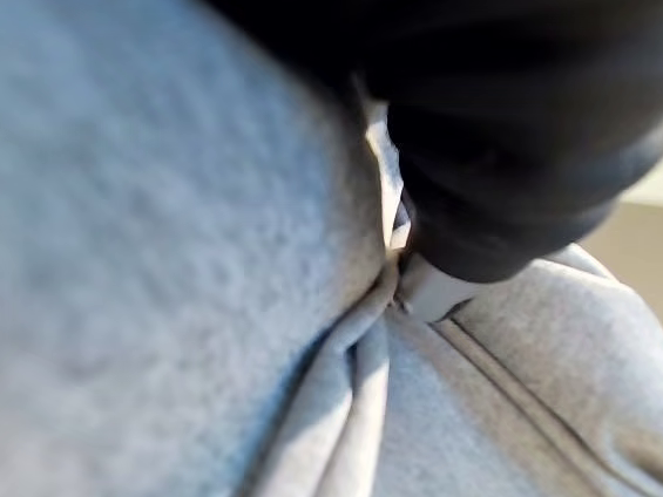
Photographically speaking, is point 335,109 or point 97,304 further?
point 335,109

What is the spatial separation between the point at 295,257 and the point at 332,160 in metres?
0.018

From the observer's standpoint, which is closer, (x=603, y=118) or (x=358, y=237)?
(x=603, y=118)

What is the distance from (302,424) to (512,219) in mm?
54

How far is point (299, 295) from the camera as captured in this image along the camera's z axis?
6.8cm

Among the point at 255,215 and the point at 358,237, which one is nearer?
the point at 255,215

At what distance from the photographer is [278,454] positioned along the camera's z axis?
0.063 m

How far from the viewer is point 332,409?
7.2cm

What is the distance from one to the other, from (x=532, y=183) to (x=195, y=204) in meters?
0.050

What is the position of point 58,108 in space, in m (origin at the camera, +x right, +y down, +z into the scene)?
(-0.025, -0.013, 0.034)

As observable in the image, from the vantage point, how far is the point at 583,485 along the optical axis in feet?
0.277

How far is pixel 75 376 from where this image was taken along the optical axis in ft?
0.128

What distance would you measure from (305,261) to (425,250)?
32 millimetres

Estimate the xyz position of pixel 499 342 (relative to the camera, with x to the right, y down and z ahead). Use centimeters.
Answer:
(4.4, 2.5, 9.6)

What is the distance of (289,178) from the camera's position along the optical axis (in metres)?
0.056

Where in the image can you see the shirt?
(120, 267)

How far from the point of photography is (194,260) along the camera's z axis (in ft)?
0.153

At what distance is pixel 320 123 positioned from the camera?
0.061m
